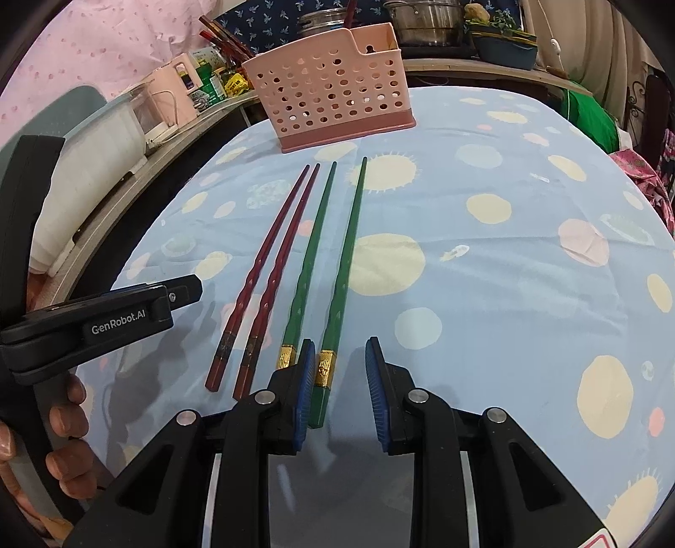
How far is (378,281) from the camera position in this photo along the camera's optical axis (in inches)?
5.99

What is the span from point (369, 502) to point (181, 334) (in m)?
0.169

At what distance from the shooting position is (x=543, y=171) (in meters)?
0.169

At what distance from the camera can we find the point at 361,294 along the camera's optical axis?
150 mm

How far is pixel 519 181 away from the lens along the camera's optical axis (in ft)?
0.556

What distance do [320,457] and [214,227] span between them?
0.236 metres

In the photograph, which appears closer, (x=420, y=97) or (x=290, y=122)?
(x=290, y=122)

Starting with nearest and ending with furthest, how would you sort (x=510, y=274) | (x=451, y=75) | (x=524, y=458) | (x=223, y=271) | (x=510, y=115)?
(x=524, y=458) < (x=510, y=274) < (x=223, y=271) < (x=510, y=115) < (x=451, y=75)

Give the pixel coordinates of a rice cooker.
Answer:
(425, 21)

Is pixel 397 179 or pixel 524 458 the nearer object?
pixel 524 458

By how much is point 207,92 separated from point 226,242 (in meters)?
0.847

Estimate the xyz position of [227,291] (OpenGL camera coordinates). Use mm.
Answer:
(-83, -6, -183)

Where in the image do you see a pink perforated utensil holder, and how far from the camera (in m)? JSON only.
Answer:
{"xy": [329, 101], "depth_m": 0.256}

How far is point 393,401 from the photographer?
7.7 centimetres

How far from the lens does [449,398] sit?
10.3cm

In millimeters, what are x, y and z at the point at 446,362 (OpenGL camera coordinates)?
(51, -38, -113)

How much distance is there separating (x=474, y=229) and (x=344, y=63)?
231mm

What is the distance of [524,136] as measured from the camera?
0.696 ft

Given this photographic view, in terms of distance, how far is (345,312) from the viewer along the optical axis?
14.6 cm
